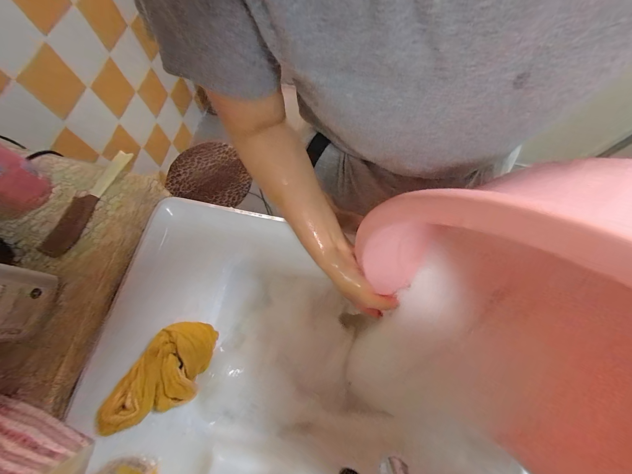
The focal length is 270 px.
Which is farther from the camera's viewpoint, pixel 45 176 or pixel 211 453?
pixel 45 176

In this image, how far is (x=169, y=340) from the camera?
0.377 meters

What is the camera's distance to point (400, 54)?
0.186m

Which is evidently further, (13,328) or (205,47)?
(13,328)

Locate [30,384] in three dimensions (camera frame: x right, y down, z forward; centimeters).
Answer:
(-36.2, 18.7, 34.1)

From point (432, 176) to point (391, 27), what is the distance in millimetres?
196

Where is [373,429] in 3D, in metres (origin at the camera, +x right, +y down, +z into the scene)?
(0.102, 0.339, 0.474)

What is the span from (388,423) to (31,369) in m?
0.535

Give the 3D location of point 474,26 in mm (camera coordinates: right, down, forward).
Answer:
(98, -130, 166)

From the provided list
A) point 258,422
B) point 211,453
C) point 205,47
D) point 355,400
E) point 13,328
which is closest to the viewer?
point 205,47

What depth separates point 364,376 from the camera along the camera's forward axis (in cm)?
50.9

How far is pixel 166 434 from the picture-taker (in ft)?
1.298

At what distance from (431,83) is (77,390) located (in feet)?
1.843

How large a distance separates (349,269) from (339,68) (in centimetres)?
24.7

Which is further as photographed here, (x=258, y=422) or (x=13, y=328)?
(x=258, y=422)

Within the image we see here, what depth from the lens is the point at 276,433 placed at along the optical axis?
1.448ft

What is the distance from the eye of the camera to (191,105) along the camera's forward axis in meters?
1.516

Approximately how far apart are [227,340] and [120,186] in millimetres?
321

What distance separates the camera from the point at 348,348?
0.517m

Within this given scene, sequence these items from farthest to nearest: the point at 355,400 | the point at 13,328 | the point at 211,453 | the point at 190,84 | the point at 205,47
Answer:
1. the point at 190,84
2. the point at 355,400
3. the point at 211,453
4. the point at 13,328
5. the point at 205,47

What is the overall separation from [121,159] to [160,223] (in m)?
0.130

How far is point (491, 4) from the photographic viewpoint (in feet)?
0.510

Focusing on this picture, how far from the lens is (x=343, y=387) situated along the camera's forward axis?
50.0cm
